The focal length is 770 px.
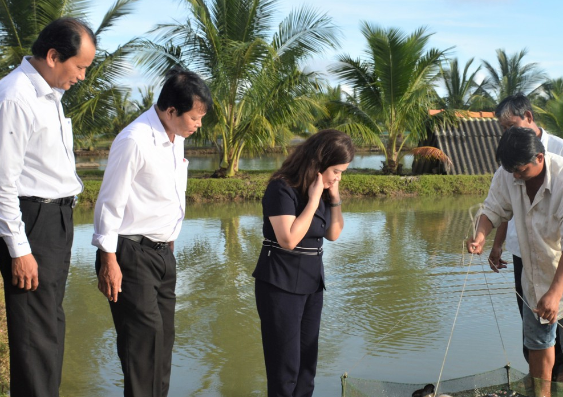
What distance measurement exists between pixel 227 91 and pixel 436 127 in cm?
727

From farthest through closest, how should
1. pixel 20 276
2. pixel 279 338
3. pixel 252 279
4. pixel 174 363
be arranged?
pixel 252 279, pixel 174 363, pixel 279 338, pixel 20 276

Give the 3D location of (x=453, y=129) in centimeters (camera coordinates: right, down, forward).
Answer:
(570, -230, 2532)

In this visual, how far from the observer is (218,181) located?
67.3 ft

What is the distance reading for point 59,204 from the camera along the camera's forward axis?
374cm

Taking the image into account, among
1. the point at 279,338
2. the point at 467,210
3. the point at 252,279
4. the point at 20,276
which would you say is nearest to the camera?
the point at 20,276

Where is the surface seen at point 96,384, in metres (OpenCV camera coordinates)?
(-1.48, 1.49, 6.18)

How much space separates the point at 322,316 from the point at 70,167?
474cm

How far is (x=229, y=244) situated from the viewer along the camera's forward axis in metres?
13.3

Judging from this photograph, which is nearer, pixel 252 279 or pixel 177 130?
pixel 177 130

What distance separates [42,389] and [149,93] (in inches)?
991

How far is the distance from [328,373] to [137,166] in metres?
3.15

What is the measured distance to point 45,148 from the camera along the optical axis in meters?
3.65

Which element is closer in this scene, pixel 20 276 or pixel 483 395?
pixel 20 276

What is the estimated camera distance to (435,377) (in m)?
6.16

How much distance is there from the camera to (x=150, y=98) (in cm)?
2616

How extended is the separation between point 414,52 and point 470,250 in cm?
1870

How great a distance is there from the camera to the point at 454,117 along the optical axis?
2552 centimetres

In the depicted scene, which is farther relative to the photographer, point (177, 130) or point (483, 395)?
point (483, 395)

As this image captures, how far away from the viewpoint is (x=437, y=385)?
15.2 ft

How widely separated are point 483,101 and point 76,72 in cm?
4643

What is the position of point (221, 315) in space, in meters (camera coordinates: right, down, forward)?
(-0.65, 1.27, 8.31)

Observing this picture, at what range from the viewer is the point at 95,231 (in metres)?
3.88
